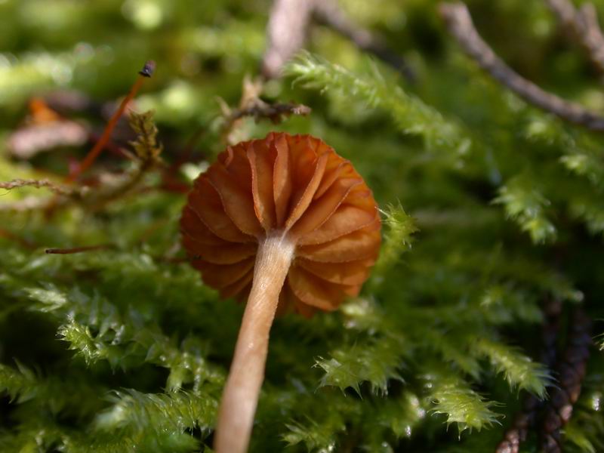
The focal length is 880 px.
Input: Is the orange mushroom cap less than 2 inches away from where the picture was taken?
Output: no
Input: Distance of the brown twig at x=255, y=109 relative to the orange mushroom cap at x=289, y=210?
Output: around 0.4 inches
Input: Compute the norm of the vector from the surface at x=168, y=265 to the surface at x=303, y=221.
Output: around 0.6 inches
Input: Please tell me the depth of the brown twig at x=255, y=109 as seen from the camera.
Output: around 2.8 inches
